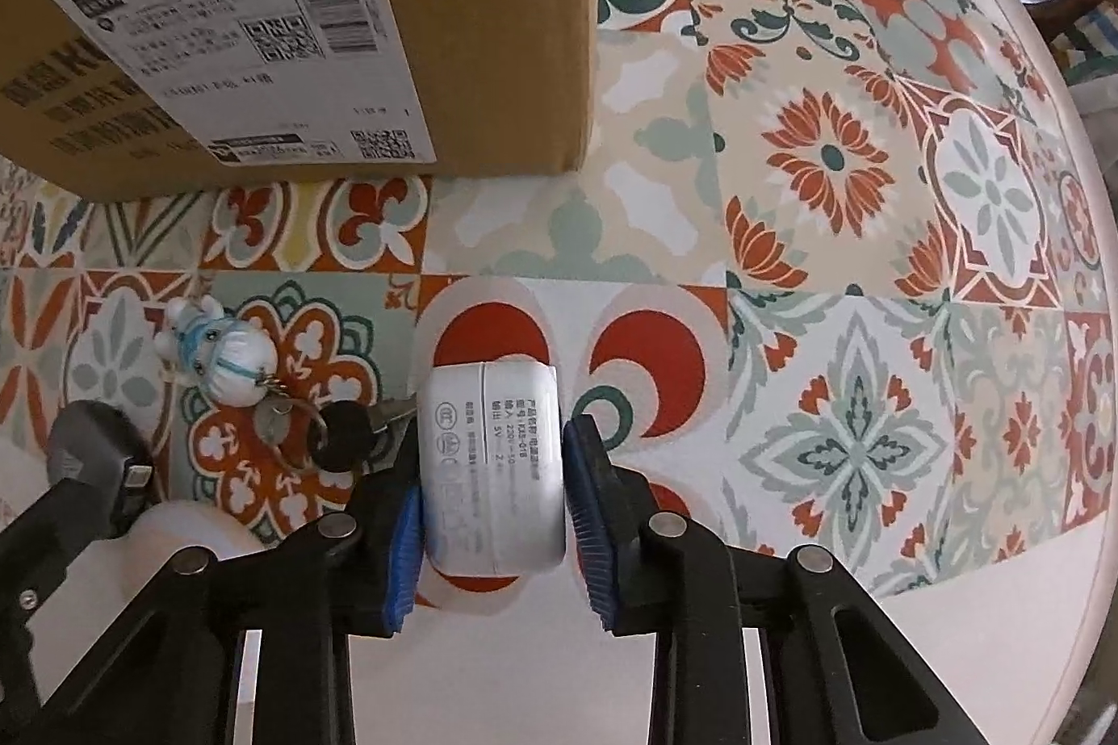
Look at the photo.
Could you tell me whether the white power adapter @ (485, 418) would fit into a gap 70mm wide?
yes

